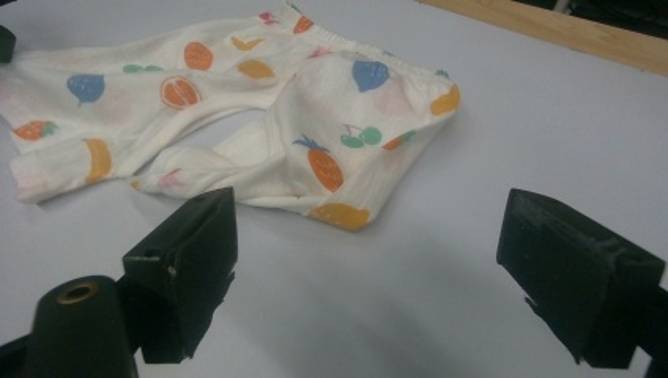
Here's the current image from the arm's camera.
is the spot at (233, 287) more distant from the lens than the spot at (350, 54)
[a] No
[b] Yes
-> [a] No
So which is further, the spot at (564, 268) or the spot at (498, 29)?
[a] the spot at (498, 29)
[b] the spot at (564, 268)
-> [a] the spot at (498, 29)
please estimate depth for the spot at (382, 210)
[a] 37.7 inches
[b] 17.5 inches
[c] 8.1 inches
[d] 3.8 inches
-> [c] 8.1 inches
